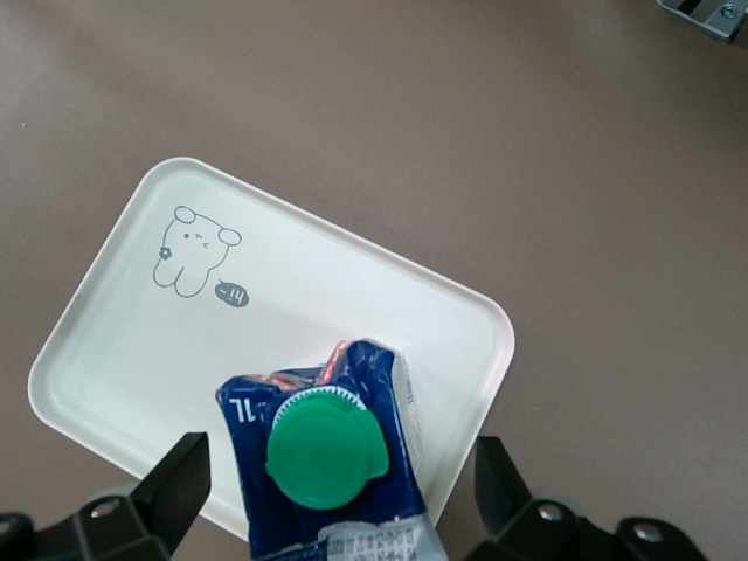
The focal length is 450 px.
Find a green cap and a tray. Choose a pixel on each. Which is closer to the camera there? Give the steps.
Green cap: at (325, 444), depth: about 12.7 cm
Tray: at (216, 281), depth: about 34.5 cm
Compare the depths: 12.7 < 34.5
Answer: green cap
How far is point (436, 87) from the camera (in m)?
0.365
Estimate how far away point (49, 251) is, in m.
0.357
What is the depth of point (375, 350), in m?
0.148
